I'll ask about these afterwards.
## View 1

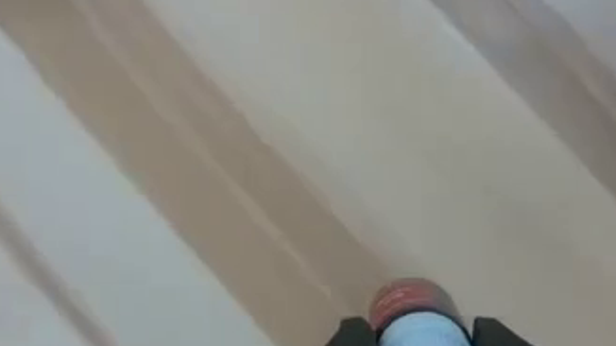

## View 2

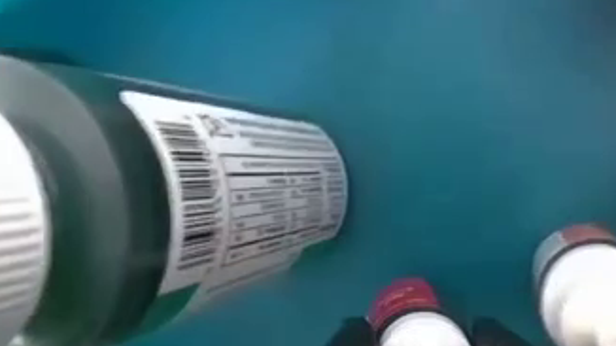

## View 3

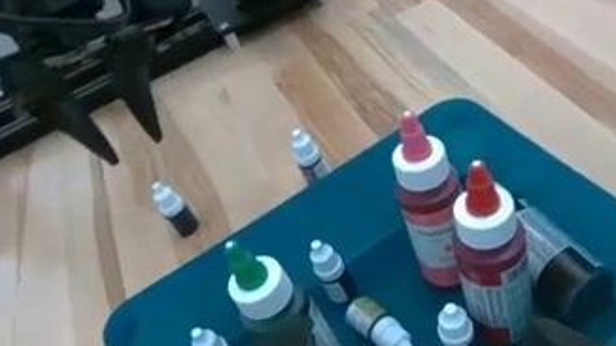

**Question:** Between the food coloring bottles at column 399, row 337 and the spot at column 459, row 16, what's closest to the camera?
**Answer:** the food coloring bottles at column 399, row 337

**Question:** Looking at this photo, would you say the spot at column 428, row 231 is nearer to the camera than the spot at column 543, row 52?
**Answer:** yes

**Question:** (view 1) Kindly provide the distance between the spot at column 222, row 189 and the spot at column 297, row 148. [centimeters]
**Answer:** 2.3 centimeters

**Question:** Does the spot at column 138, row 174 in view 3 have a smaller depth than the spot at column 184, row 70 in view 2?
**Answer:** no

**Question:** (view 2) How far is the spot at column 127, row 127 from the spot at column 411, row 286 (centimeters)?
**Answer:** 7.1 centimeters

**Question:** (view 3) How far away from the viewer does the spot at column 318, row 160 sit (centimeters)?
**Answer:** 45.5 centimeters

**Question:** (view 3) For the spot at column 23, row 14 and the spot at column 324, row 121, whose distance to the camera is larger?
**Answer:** the spot at column 324, row 121

